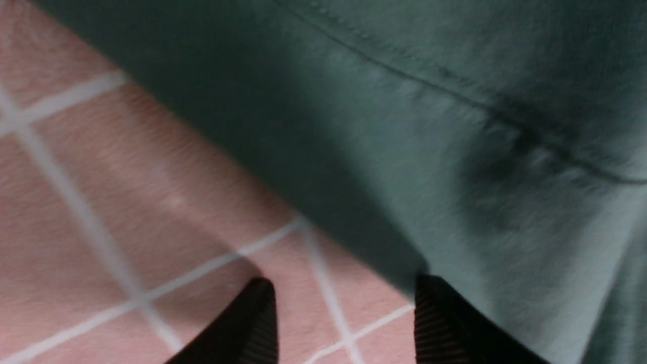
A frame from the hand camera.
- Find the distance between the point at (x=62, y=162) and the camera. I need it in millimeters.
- About 85 millimeters.
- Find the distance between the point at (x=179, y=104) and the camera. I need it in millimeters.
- About 86 millimeters.
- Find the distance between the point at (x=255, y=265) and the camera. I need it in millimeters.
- About 111 millimeters.
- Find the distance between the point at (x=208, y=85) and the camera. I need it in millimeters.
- About 86 millimeters.
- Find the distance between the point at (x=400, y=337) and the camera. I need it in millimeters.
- About 144 millimeters.
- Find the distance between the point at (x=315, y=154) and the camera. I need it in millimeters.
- About 99 millimeters.
